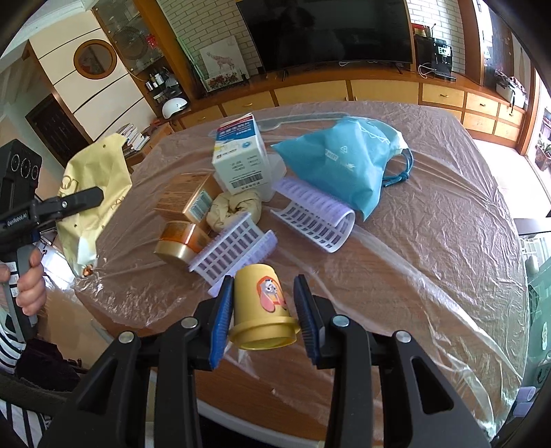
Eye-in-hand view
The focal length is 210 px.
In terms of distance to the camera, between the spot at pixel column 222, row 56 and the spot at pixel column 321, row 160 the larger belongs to the spot at pixel column 222, row 56.
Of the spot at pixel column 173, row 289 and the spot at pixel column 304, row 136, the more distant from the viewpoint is the spot at pixel column 173, row 289.
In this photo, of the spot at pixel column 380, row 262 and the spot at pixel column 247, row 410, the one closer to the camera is the spot at pixel column 247, row 410.
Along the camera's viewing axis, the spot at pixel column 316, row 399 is 118 millimetres out.
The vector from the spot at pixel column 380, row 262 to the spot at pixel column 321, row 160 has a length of 103 millimetres.
